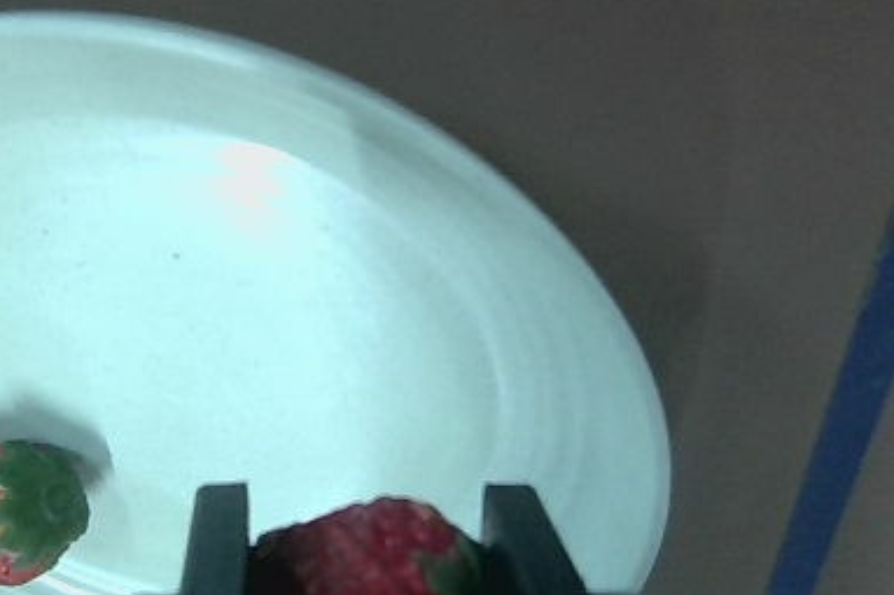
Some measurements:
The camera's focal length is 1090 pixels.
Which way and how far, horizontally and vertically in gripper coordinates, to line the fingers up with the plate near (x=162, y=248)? Left by 4 centimetres, up by 3 centimetres.
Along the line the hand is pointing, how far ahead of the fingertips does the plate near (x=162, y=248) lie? About 5 centimetres.
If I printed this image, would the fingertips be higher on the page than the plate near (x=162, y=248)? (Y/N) N.
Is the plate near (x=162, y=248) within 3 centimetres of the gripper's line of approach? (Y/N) N
